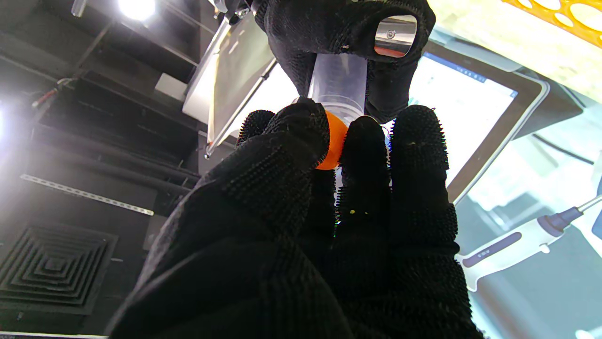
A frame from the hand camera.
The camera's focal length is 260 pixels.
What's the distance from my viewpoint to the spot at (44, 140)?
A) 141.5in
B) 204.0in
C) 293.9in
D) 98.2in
D

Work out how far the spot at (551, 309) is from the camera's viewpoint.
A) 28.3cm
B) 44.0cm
B

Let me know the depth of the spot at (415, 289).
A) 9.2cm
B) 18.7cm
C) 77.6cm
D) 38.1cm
A

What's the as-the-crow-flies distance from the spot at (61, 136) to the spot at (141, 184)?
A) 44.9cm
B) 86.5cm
B

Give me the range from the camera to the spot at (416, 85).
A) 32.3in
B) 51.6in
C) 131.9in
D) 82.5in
A

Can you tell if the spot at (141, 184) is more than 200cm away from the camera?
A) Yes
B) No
A

